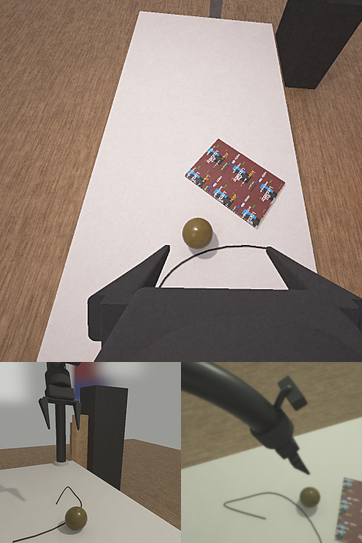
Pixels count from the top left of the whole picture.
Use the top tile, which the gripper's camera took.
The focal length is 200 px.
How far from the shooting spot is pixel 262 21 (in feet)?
6.87

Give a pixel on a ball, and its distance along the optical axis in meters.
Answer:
(197,233), 0.390 meters

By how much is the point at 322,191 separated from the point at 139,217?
1339 millimetres

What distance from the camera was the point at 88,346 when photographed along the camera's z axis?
1.267 feet

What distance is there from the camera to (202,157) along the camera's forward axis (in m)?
0.53

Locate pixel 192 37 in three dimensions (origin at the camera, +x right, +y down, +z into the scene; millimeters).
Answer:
(49, -545, 756)

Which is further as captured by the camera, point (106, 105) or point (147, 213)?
point (106, 105)

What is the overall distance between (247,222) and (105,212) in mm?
337

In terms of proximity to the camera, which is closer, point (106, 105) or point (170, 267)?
point (170, 267)

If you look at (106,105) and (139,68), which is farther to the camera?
(106,105)

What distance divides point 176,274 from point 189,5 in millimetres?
2818

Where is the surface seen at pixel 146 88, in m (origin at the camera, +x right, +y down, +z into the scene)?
(-0.106, -0.293, 0.652)

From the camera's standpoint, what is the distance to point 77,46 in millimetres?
1969

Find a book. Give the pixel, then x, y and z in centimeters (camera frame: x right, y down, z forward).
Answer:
[236,181], at (14.4, 0.3, 49.2)

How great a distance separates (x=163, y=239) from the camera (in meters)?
0.46

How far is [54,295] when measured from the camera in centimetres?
112.4

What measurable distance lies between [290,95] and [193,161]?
5.252 feet

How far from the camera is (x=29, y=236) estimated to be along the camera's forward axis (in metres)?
1.26

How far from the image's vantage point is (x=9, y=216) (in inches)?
51.92
